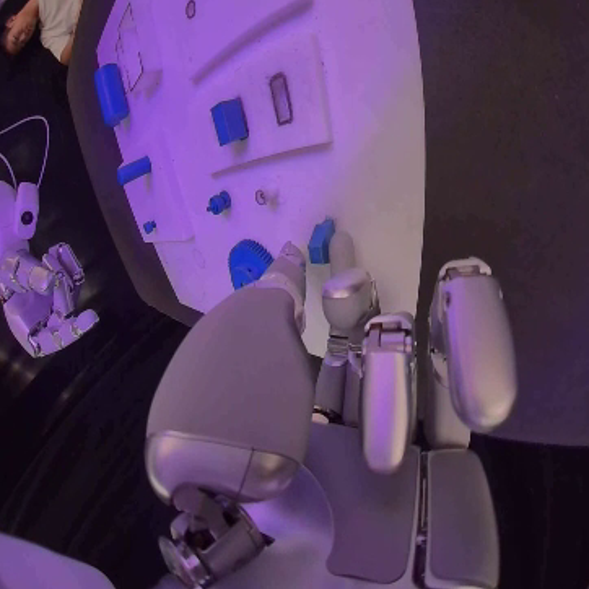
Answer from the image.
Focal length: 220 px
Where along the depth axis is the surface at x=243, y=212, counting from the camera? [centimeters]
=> Around 18.5 centimeters.
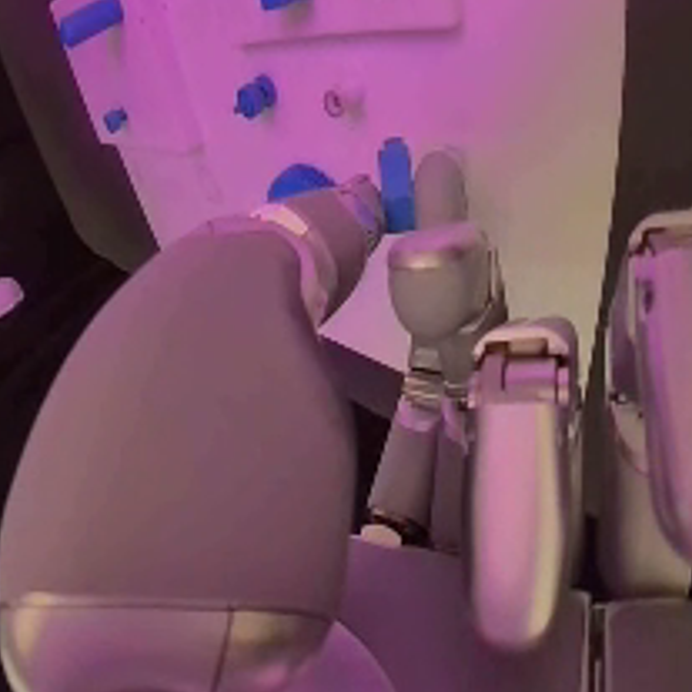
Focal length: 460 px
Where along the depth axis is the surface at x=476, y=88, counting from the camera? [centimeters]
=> Around 14.2 centimeters.
